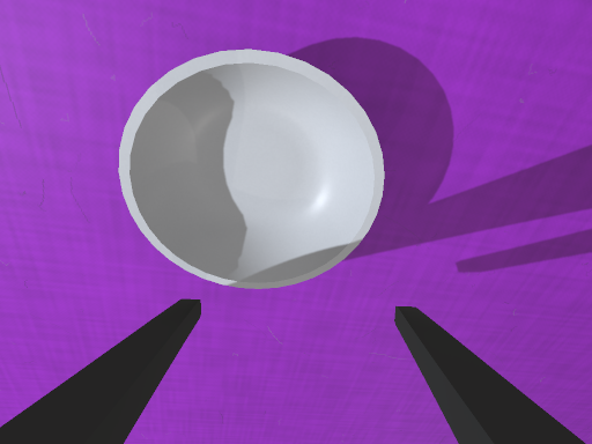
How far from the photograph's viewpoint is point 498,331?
17.9 centimetres

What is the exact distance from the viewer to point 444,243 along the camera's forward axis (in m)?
0.144

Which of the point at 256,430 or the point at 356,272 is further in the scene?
the point at 256,430

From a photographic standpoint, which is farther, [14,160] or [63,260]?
[63,260]

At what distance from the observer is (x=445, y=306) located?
0.545 feet

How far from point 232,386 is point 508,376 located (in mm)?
168

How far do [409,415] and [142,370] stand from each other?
0.205 m

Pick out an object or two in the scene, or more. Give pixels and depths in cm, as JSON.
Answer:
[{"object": "bowl", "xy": [251, 169], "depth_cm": 11.7}]

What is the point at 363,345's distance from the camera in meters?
0.180

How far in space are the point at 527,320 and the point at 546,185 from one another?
3.30 inches

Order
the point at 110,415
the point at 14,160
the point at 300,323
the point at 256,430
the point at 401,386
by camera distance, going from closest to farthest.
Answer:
the point at 110,415, the point at 14,160, the point at 300,323, the point at 401,386, the point at 256,430

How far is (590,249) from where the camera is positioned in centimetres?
15.0

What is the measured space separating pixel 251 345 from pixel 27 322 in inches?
4.28

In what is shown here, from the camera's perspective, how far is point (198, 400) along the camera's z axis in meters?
0.202

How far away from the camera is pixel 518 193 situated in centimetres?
13.2

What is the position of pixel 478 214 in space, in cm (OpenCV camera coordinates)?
(7.6, -0.3, 13.7)

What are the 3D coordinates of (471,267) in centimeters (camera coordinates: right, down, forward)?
(8.1, 2.1, 15.2)

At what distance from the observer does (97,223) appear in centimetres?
13.1
